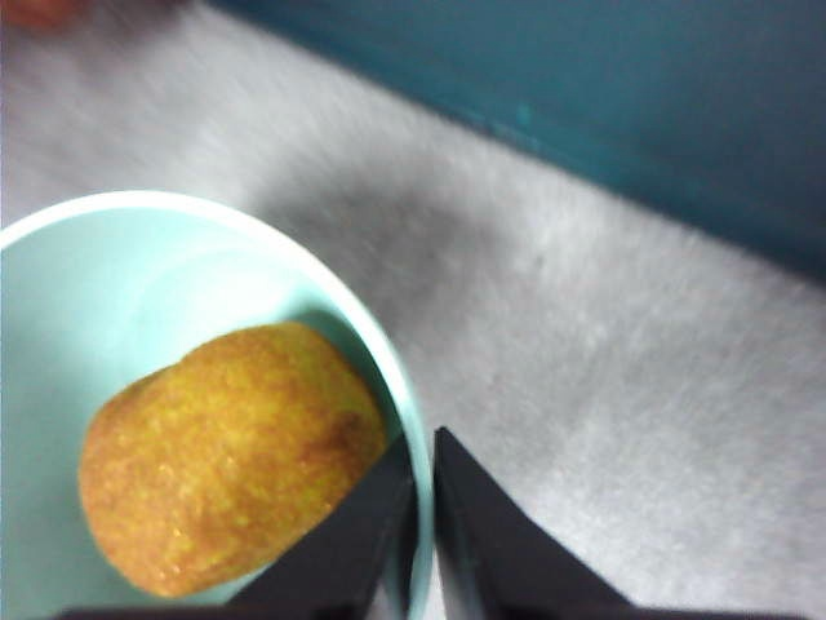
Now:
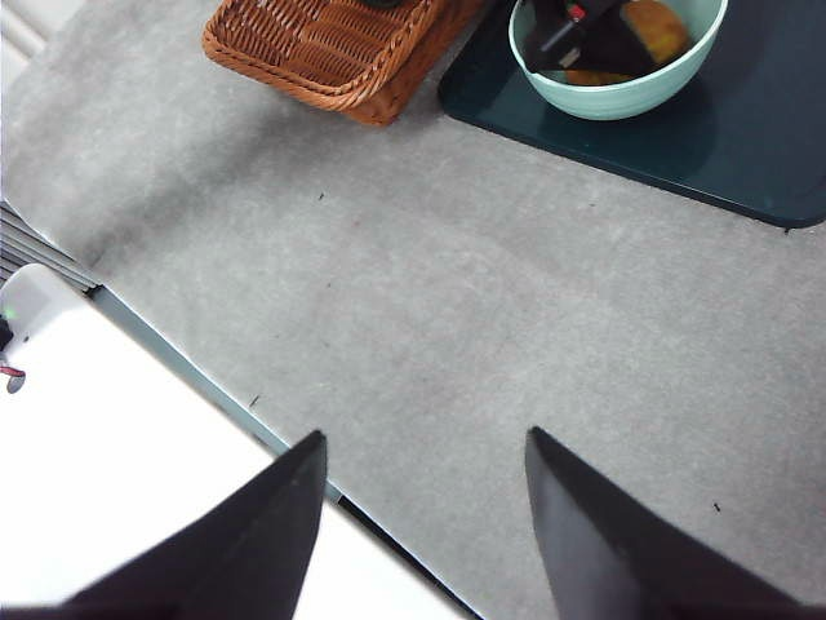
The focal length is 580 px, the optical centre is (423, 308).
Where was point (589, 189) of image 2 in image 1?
[530, 222]
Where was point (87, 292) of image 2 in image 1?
out of view
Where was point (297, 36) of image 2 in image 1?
out of view
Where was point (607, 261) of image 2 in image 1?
[577, 398]
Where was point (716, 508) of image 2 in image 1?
out of view
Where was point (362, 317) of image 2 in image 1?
hidden
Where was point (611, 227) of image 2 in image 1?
[581, 319]
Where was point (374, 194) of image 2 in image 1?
hidden
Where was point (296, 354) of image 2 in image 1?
out of view
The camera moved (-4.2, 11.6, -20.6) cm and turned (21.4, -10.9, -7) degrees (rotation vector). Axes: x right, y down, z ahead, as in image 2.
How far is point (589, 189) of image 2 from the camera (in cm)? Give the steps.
Same point in image 1: (530, 222)
Lens distortion: small
Corrected for the turn = (530, 222) rotated by (-21.4, 10.9, 7) degrees = (651, 465)
Shift in y = 465 − 189 = 276 px
Pixels from centre = 465 − 308 = 157 px
Depth = (focal length × move down − pixels from centre × move ahead) ÷ shift = (580 × 11.6 − 157 × (-20.6)) ÷ 276 = (6728 − (-3234.2)) ÷ 276 = 9962.2 ÷ 276 = 36.1 cm
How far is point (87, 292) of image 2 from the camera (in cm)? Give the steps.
Same point in image 1: out of view, so can't triangulate
Depth ≈ 49.6 cm
